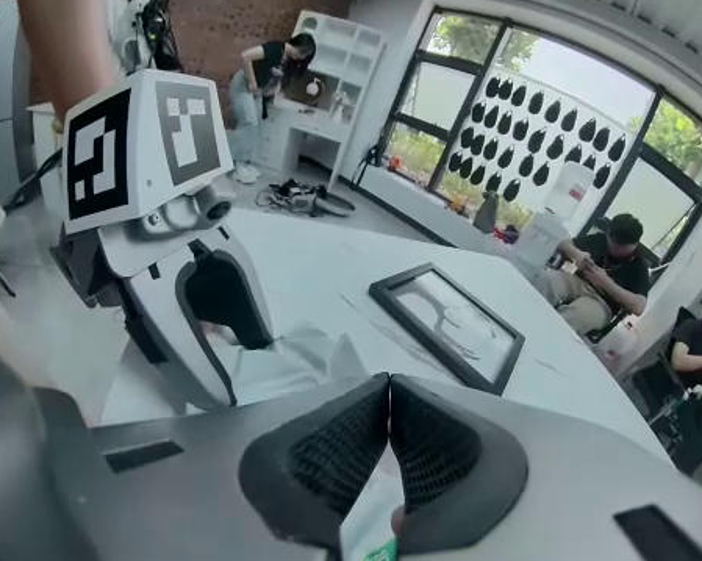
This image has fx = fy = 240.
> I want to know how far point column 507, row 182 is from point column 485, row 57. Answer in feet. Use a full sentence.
The distance of point column 507, row 182 from point column 485, row 57 is about 4.6 feet.
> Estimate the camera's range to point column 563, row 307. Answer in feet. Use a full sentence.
The distance between the lens and point column 563, row 307 is 3.5 feet.
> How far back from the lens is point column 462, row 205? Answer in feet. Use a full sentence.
The range from the camera to point column 462, row 205 is 7.2 feet.
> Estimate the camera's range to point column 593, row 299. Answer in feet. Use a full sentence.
Measured from the camera, point column 593, row 299 is 3.3 feet away.
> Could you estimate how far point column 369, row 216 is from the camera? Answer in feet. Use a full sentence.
The camera sees point column 369, row 216 at a depth of 8.0 feet.
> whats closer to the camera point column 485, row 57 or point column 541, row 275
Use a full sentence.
Comparing how far point column 485, row 57 and point column 541, row 275 are from the camera, the nearer is point column 541, row 275.
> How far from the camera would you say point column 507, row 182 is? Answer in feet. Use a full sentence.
The estimated depth of point column 507, row 182 from the camera is 6.3 feet.
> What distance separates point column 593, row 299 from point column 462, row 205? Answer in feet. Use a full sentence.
As the crow flies, point column 593, row 299 to point column 462, row 205 is 5.1 feet.
